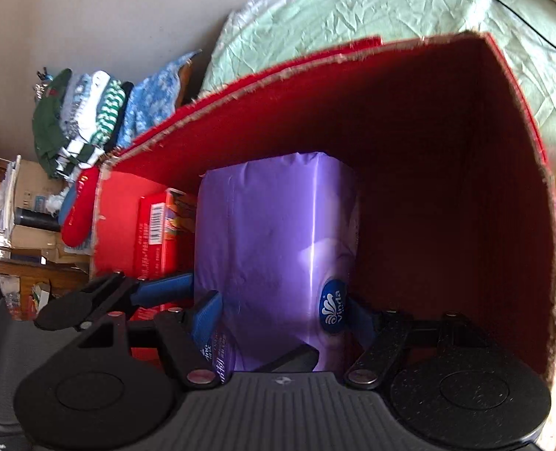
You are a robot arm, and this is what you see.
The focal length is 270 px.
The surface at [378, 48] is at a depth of 3.8 inches.
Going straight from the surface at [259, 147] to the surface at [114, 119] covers 20.2 inches.
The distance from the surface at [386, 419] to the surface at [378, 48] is 5.1 inches.
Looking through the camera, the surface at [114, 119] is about 20.0 inches away.
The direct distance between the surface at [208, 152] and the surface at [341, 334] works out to 6.1 inches.
